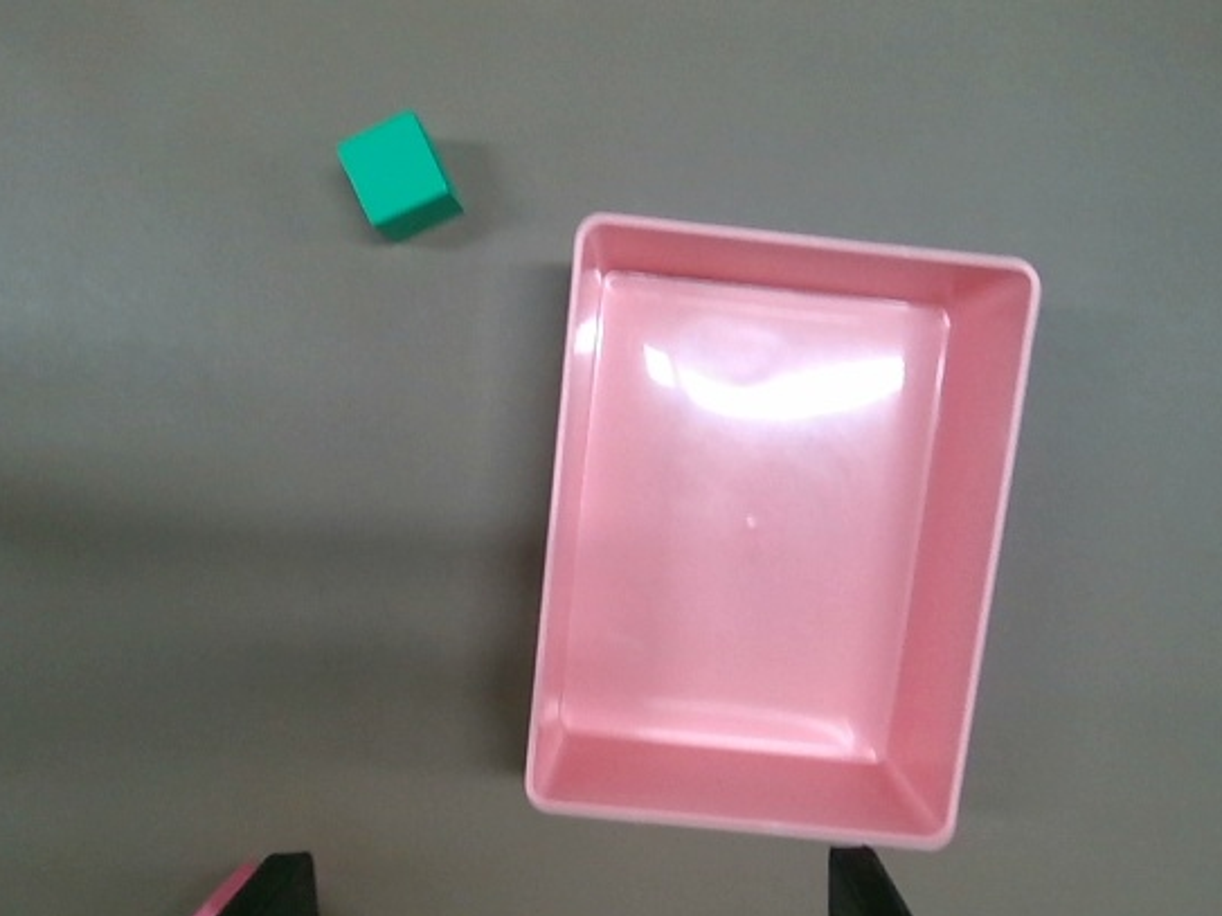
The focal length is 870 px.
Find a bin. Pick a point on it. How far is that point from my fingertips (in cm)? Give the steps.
Where the fingertips would meet: at (573, 860), depth ≈ 16.4 cm
Bin: at (806, 241), depth ≈ 45.0 cm
Ahead = object depth - fingertip depth = 45.0 - 16.4 = 28.6 cm
Right of the fingertips ≈ 10.2 cm
Down from the fingertips ≈ -21.6 cm
Total distance = √(ahead² + right² + down²) = √(28.6² + 10.2² + (-21.6)²) = 37.3 cm
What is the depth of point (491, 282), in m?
0.542
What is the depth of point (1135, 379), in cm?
54.6
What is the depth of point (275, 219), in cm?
53.7
